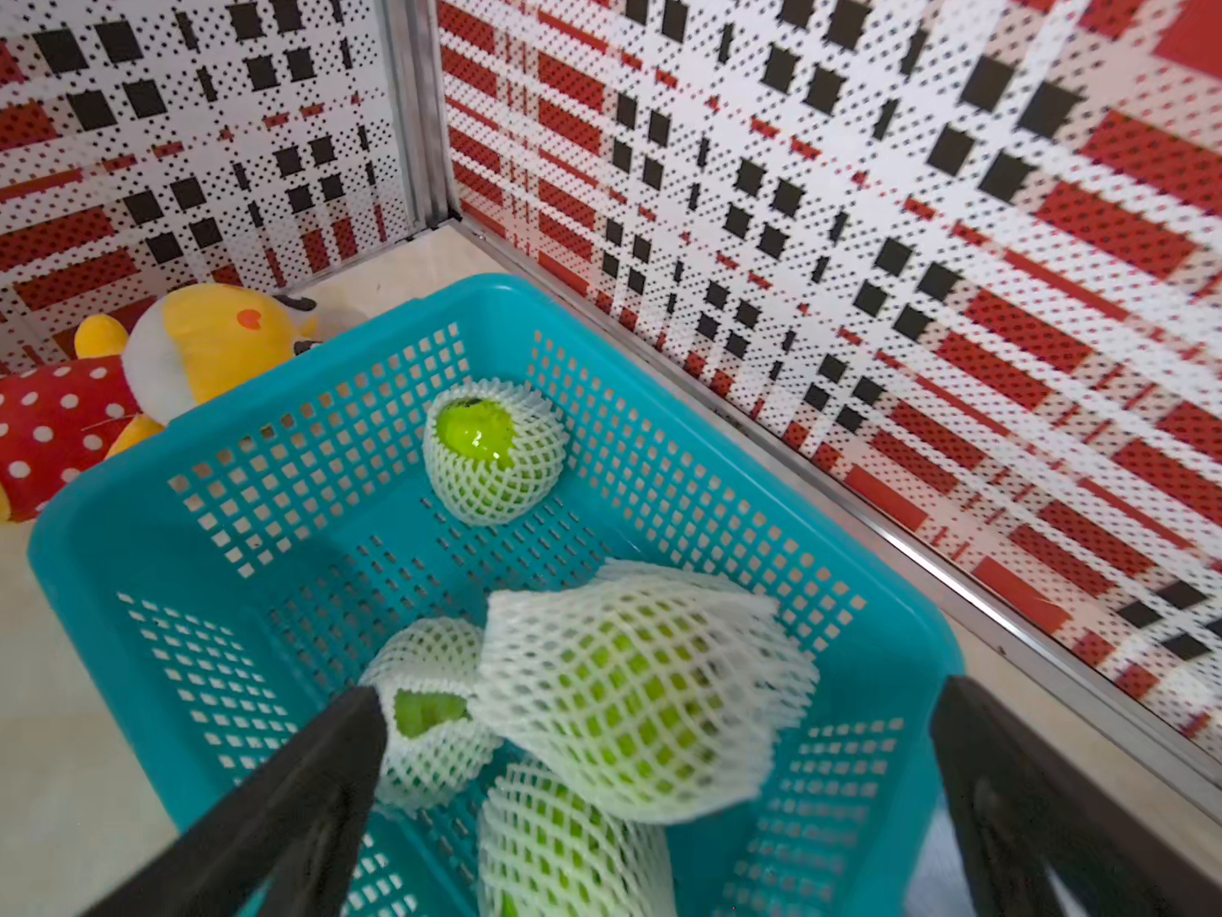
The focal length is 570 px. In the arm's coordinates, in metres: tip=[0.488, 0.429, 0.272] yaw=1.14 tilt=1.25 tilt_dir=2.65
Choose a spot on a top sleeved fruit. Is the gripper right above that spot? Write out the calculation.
Top sleeved fruit: pixel (638, 685)
Going straight down, the gripper lands at: (570, 875)
Gap right in the picture ≈ 0.016 m
Gap up in the picture ≈ 0.047 m
Picture right, in the arm's axes = (cos(yaw), sin(yaw)) = (cos(1.14), sin(1.14)) = (0.418, 0.909)
Picture up, in the arm's axes = (-sin(yaw), cos(yaw)) = (-0.909, 0.418)
Move = gap right * picture right + gap up * picture up = 0.016 * (0.418, 0.909) + 0.047 * (-0.909, 0.418) = (-0.036, 0.034) m
Goal = tip + move = (0.488, 0.429) + (-0.036, 0.034) = (0.452, 0.463) m
Length of the move = sqrt((-0.036)^2 + 0.034^2) = 0.050 m
Lined up (within 0.02 m)? 0.050 >= 0.02, so no
